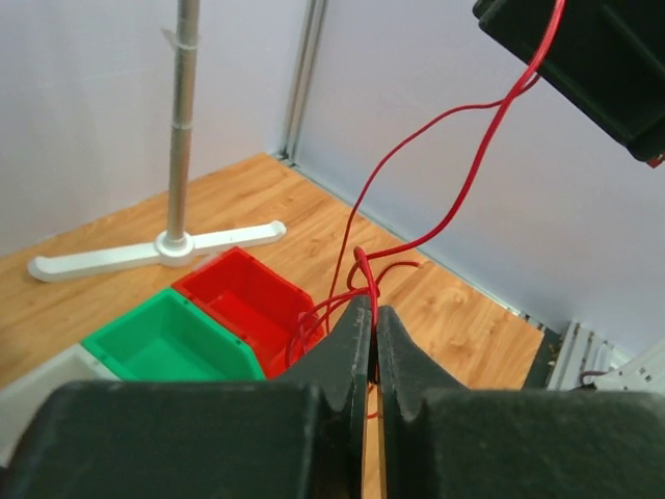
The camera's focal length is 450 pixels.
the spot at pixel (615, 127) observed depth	153 millimetres
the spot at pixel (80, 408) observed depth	35 millimetres
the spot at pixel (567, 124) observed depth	702 millimetres
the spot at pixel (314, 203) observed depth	936 millimetres
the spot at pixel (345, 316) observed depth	126 millimetres
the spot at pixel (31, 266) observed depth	638 millimetres
